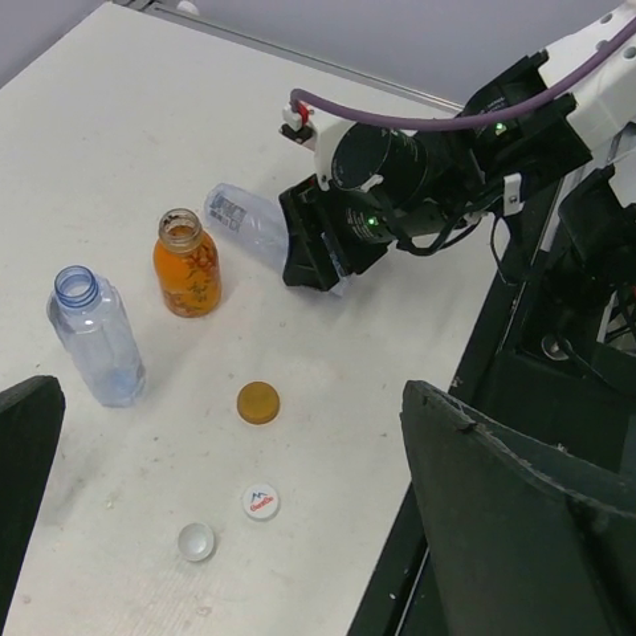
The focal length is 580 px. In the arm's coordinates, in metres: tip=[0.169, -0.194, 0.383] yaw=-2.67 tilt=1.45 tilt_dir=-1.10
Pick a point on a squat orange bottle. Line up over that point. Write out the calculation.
Squat orange bottle: at (184, 255)
Where the gripper would land: (240, 591)
Offset right in the image ≈ -0.056 m
Offset up in the image ≈ 0.269 m
Image right, in the arm's axes = (cos(yaw), sin(yaw)) = (cos(-2.67), sin(-2.67)) = (-0.891, -0.454)
Image up, in the arm's axes = (-sin(yaw), cos(yaw)) = (0.454, -0.891)
Move = offset right × image right + offset up × image up = -0.056 × (-0.891, -0.454) + 0.269 × (0.454, -0.891) = (0.172, -0.214) m
New position = tip + move = (0.169, -0.194) + (0.172, -0.214) = (0.341, -0.408) m
Length of the move = √(0.172² + (-0.214)²) = 0.275 m
Already lined up (within 0.02 m)? 0.275 ≥ 0.02, so no
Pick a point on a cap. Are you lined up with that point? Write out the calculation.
Cap: at (259, 400)
Where the gripper would land: (240, 591)
Offset right in the image ≈ 0.014 m
Offset up in the image ≈ 0.167 m
Image right, in the arm's axes = (cos(yaw), sin(yaw)) = (cos(-2.67), sin(-2.67)) = (-0.891, -0.454)
Image up, in the arm's axes = (-sin(yaw), cos(yaw)) = (0.454, -0.891)
Move = offset right × image right + offset up × image up = 0.014 × (-0.891, -0.454) + 0.167 × (0.454, -0.891) = (0.063, -0.155) m
New position = tip + move = (0.169, -0.194) + (0.063, -0.155) = (0.232, -0.349) m
Length of the move = √(0.063² + (-0.155)²) = 0.167 m
Lined up (within 0.02 m)? 0.167 ≥ 0.02, so no
